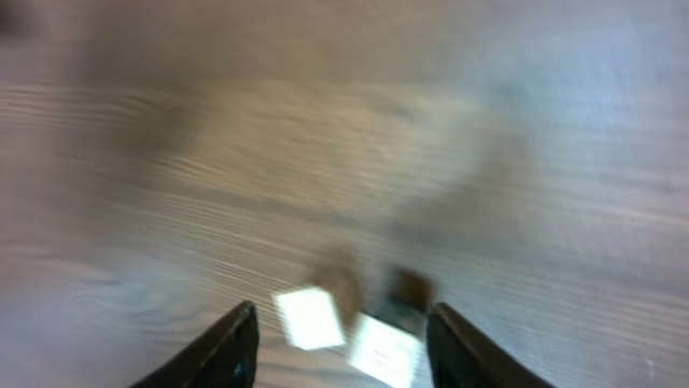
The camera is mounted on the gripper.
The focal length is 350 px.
### Ranking the point at column 309, row 147 and the point at column 210, row 212 by distance from the camera, which comes out farther?
point at column 210, row 212

### Range to the point at column 655, row 304, in meters?
0.151

### What is the distance between the camera and the point at column 270, row 72, in meters?
0.220

